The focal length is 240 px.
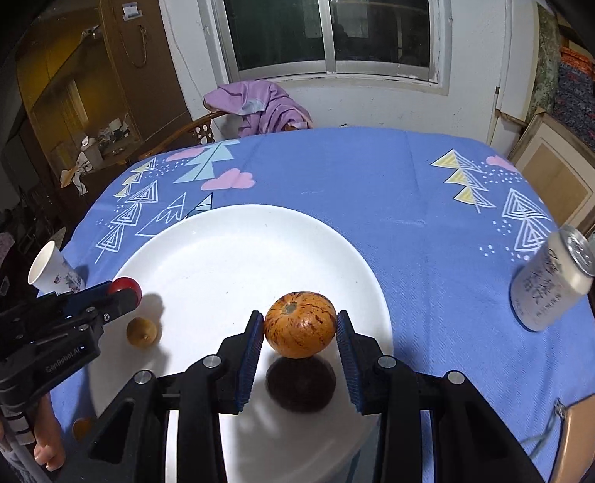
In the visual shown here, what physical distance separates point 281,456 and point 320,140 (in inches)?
15.90

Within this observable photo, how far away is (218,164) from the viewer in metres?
0.37

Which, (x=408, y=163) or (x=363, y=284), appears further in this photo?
(x=408, y=163)

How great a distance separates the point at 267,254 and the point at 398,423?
7.10 inches

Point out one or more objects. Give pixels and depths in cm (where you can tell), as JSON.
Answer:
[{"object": "tomato", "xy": [127, 283], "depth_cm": 16.2}, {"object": "drink can", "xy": [552, 286]}, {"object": "plate", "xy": [240, 256], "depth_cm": 21.7}, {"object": "orange speckled fruit", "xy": [300, 328], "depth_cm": 10.7}]

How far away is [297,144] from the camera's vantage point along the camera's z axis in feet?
1.21

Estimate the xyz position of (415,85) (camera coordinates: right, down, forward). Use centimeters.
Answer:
(56.6, -77.2, 87.0)

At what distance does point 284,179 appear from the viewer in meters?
0.31

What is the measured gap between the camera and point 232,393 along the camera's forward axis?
0.06m

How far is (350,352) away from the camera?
8.2 centimetres

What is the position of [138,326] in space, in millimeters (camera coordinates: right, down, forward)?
(-136, 69, 159)

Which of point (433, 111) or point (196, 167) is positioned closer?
point (196, 167)

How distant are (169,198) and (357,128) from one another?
1.108 ft

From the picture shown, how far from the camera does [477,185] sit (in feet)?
0.86

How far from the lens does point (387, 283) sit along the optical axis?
0.632 ft

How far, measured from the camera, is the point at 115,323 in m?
0.17

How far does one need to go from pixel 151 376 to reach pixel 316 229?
16.2cm

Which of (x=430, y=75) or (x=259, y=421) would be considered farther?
(x=430, y=75)
